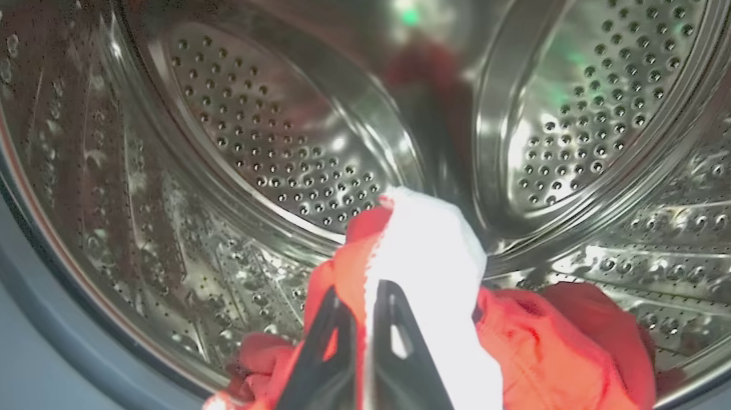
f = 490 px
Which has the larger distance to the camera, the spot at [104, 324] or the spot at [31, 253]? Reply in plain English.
The spot at [104, 324], I'd say.
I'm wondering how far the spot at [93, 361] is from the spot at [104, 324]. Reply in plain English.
roughly 23 millimeters
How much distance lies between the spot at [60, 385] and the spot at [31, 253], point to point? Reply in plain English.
Roughly 54 millimeters in a straight line.
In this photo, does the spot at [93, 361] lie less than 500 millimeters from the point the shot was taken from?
yep
